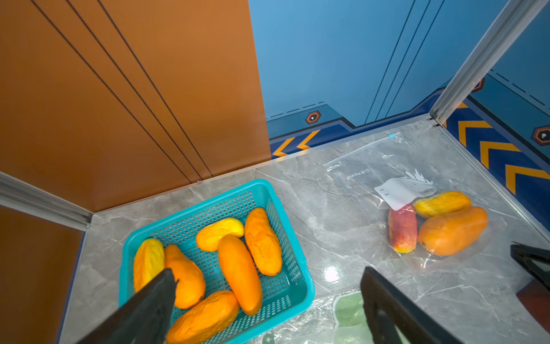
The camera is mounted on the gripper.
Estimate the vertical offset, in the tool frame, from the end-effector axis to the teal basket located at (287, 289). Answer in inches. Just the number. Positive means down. +13.1
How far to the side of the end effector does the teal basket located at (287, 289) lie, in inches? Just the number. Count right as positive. +1.6
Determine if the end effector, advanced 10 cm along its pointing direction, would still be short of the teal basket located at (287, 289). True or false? True.
